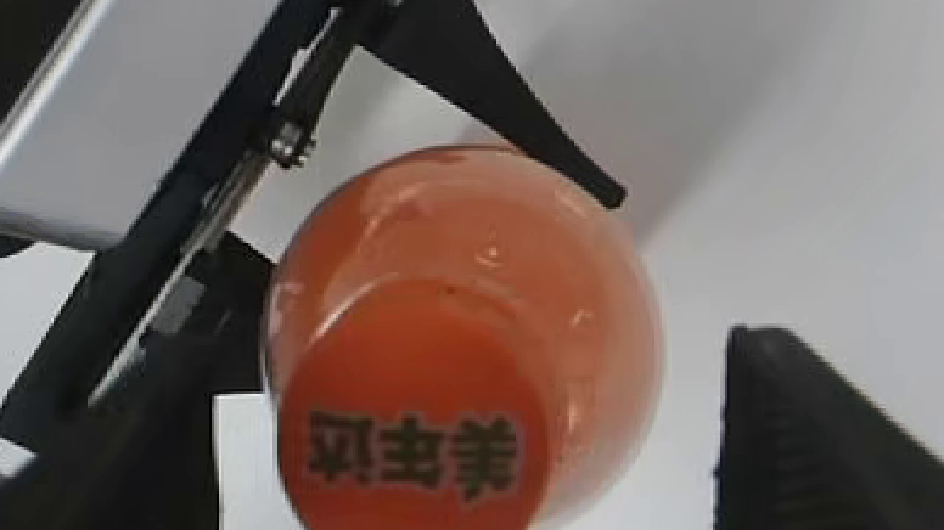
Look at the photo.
am I lined up on the bottle to within 2.3 cm
Yes.

Please report the distance between the fingertips and the orange cap.
It measures 0.7 cm.

